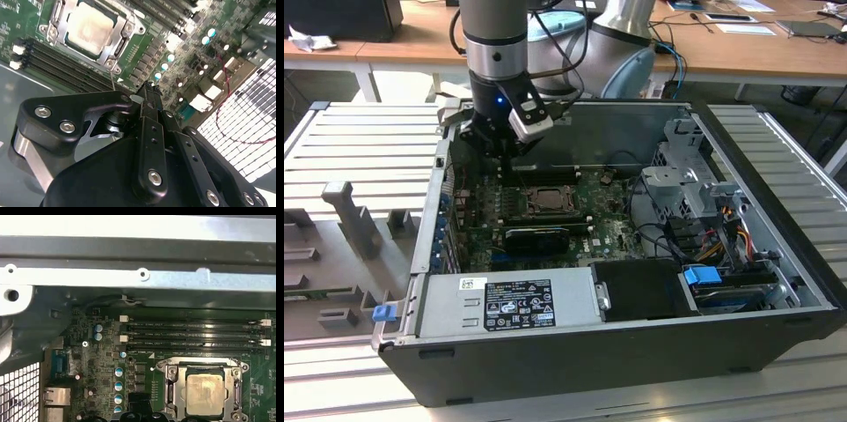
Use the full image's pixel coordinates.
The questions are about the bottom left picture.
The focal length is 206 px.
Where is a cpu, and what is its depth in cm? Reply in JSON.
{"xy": [207, 394], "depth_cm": 21.6}
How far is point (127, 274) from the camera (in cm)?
7.7
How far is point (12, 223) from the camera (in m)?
0.077
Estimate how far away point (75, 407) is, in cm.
22.2
